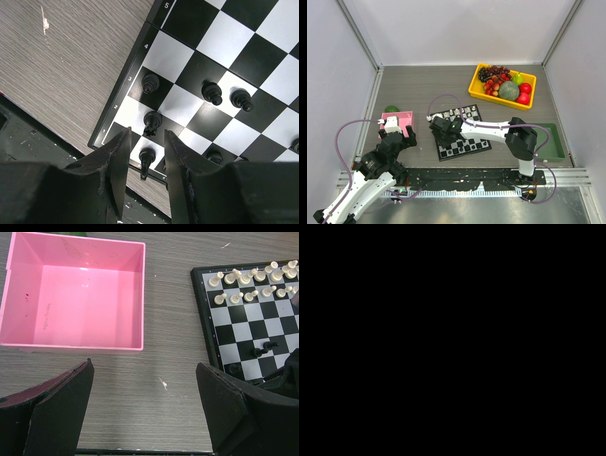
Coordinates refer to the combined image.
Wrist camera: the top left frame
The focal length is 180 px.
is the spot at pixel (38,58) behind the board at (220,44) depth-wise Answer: yes
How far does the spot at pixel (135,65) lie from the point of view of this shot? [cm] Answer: approx. 15.7 centimetres
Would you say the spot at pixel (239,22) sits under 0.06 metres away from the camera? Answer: no
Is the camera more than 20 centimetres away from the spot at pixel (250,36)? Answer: no
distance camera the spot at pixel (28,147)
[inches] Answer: approx. 9.1 inches
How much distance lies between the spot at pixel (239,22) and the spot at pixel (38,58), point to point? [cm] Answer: approx. 18.4 centimetres
